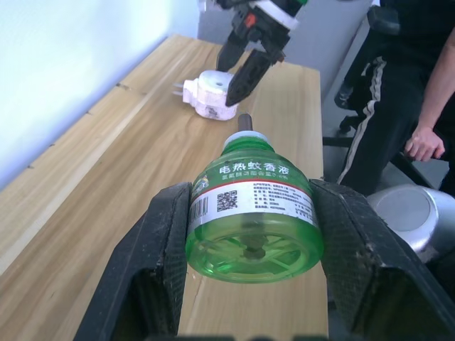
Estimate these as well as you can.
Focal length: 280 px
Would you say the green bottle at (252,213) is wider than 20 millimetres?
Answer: Yes.
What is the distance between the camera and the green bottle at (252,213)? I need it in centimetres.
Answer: 7.0 centimetres.
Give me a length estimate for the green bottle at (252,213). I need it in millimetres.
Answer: 56 millimetres.
